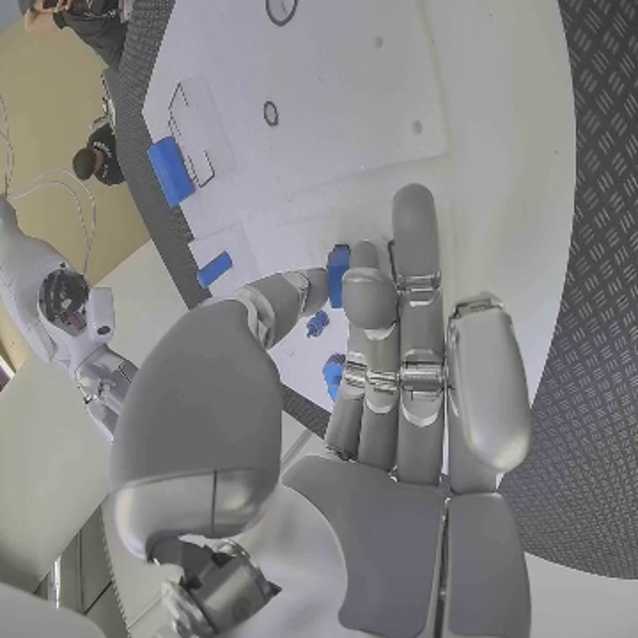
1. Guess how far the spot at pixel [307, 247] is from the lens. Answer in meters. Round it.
The camera is 0.16m from the spot at pixel [307, 247].
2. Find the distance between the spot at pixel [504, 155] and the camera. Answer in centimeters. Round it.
6cm.
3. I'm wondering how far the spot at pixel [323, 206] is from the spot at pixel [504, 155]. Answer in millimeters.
About 94mm apart.
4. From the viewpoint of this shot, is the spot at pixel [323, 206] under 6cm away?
Nope.
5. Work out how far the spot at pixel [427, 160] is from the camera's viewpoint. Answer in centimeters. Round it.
8cm.
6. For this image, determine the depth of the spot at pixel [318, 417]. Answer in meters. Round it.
Somewhere near 0.35m.
